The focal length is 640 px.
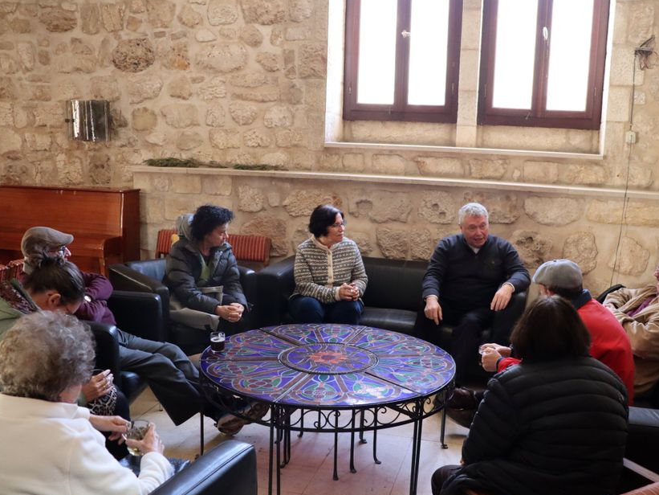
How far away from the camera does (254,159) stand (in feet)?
16.3

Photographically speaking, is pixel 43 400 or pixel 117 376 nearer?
pixel 43 400

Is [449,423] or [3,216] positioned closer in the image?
[449,423]

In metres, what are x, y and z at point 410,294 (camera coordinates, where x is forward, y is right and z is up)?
(4.30, 0.55, -0.32)

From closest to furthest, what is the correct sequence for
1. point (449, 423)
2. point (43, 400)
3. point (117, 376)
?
point (43, 400), point (117, 376), point (449, 423)

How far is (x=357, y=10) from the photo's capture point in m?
4.89

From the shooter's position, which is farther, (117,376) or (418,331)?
(418,331)

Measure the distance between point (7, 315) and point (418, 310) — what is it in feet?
8.22

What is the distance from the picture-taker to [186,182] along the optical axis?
5008 millimetres

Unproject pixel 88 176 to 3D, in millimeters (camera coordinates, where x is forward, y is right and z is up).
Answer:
(5383, -2003, 591)

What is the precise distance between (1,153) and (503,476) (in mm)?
5233

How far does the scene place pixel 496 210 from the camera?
14.4 ft

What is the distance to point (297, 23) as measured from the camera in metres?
4.73

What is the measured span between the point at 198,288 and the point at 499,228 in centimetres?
210

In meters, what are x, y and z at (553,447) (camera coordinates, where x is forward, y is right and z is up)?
(1.75, 0.62, -0.56)

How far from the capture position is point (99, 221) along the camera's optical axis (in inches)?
195

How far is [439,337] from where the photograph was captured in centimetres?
380

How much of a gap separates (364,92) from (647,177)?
2.16 metres

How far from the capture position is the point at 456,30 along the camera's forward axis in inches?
184

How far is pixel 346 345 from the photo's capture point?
2.96 meters

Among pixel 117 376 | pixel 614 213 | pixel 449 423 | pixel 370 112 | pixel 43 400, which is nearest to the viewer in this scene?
pixel 43 400

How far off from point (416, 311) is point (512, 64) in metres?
1.96

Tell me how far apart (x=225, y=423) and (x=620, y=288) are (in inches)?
87.3
